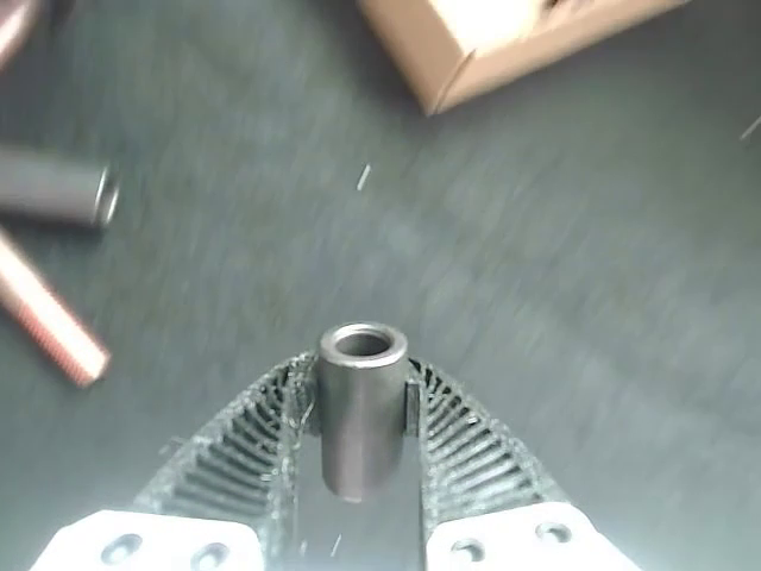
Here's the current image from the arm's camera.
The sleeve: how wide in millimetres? 20
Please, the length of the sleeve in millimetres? 42
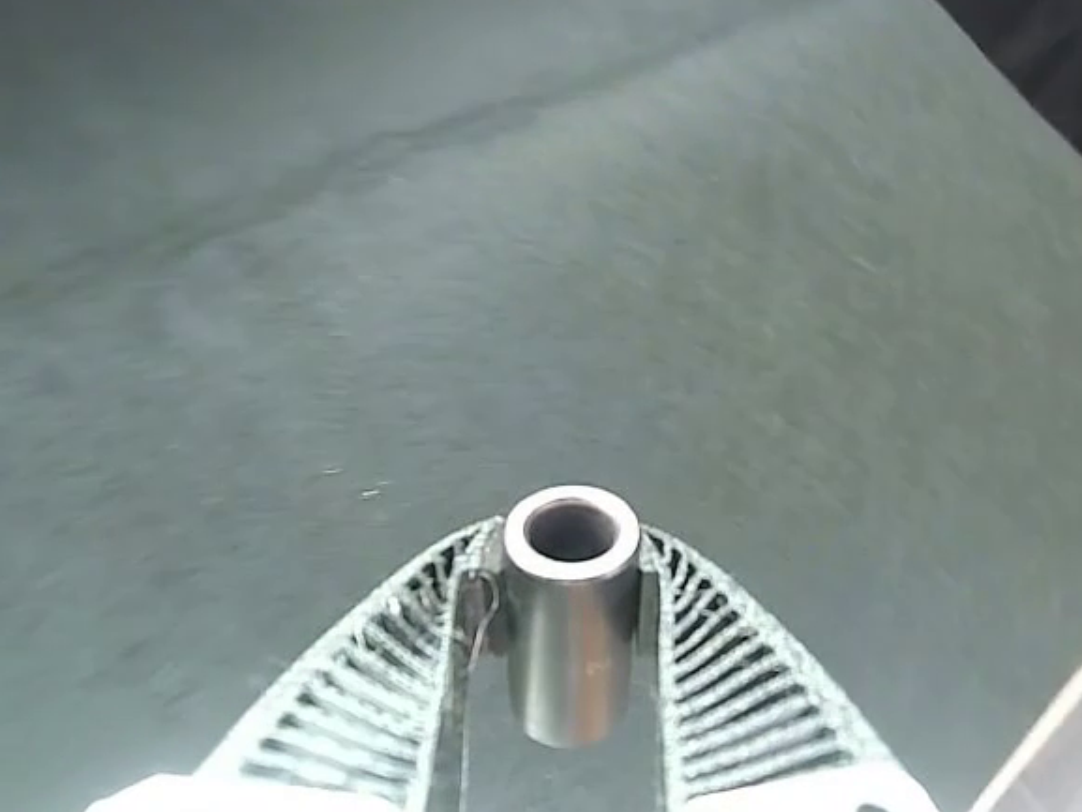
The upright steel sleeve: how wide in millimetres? 21
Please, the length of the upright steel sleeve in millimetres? 44
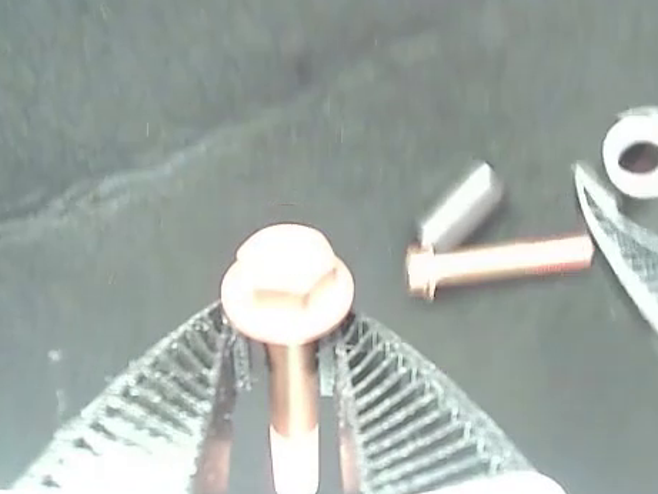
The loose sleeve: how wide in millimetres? 19
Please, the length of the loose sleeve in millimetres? 41
